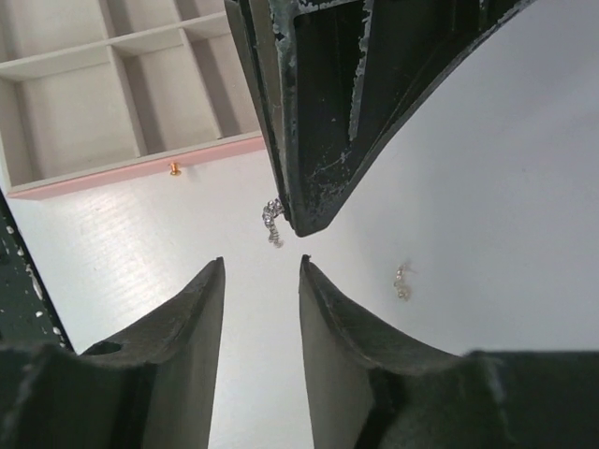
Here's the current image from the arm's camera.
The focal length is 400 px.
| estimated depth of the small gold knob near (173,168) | 10.3 inches |
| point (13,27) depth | 10.7 inches |
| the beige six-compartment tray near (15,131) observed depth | 10.3 inches |
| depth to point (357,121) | 5.0 inches |
